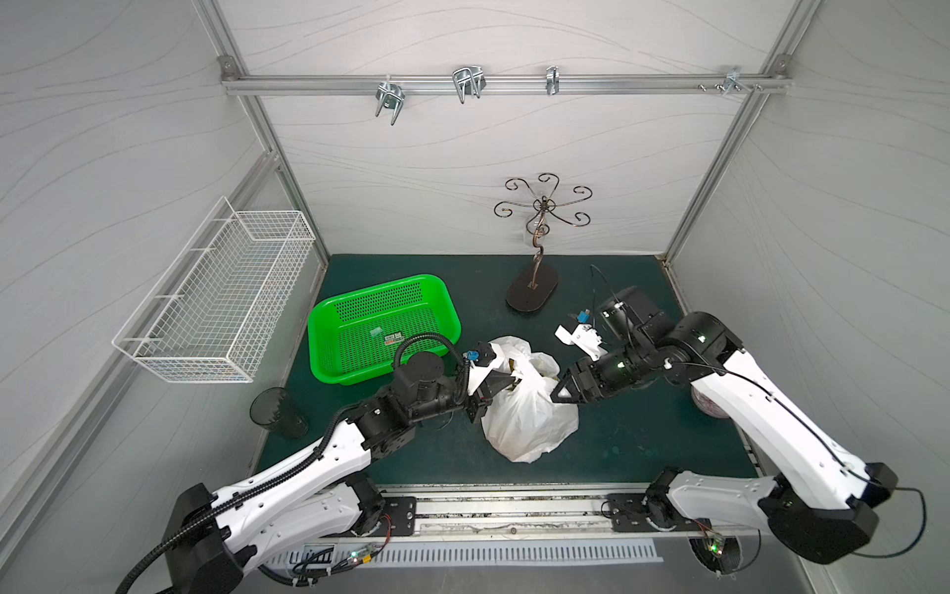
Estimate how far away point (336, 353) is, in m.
0.992
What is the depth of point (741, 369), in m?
0.442
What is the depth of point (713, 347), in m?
0.442
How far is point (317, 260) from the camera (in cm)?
122.8
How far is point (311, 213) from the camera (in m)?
1.114
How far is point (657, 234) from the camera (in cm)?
120.9
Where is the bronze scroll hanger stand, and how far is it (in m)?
(533, 286), 1.131 m
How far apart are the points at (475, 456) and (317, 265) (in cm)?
83.0
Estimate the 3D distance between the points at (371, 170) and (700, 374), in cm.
92.6
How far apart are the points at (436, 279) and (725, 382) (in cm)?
77.5
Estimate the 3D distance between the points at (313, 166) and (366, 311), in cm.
42.7
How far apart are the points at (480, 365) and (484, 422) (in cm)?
27.7
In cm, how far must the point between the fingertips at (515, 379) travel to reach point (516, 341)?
8.5
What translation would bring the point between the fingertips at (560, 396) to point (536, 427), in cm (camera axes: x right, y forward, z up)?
-3.8, 4.1, -7.0
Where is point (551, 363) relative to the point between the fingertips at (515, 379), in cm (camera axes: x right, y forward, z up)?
7.7, 5.1, 2.0
